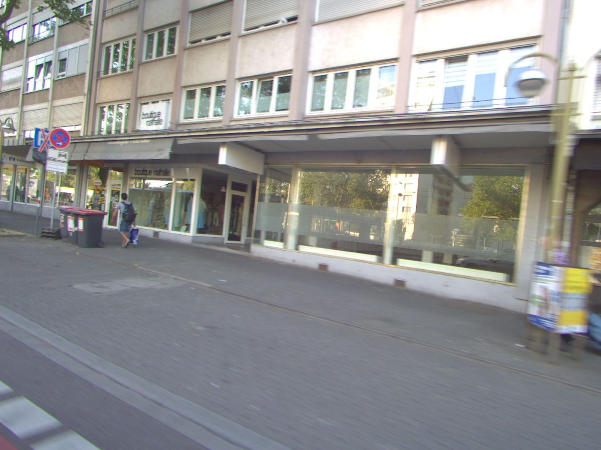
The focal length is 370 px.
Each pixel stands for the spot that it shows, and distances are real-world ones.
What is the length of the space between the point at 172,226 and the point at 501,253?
11.7 meters

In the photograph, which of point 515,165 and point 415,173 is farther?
point 415,173

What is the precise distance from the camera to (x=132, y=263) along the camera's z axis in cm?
926

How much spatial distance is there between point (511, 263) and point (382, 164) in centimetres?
397

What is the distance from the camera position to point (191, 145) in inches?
492

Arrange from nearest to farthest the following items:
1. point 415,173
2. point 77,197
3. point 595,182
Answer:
point 595,182
point 415,173
point 77,197

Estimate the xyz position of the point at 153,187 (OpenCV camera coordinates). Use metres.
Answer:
(-6.82, -1.68, 17.64)

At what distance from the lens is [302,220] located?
1137cm

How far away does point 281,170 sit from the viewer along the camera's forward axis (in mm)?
13306

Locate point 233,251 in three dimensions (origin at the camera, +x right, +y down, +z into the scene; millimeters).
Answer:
(-2297, 878, 12924)

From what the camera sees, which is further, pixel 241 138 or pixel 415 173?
pixel 415 173

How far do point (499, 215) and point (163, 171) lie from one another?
58.2ft

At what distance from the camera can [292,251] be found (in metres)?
11.5

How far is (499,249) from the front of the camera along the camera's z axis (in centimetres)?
829

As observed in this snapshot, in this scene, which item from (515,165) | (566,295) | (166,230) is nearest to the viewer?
(566,295)

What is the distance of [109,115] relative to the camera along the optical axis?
61.2ft

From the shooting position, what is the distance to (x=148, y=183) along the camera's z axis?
17.4 meters

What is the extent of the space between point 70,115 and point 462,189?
1940 cm

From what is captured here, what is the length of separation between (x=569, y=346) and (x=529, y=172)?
4.06 metres

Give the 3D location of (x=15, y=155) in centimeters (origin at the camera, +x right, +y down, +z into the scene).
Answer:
(-1552, -364, 2112)

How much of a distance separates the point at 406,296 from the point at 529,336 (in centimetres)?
339

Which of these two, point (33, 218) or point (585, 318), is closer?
point (585, 318)

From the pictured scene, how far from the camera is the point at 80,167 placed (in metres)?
18.9
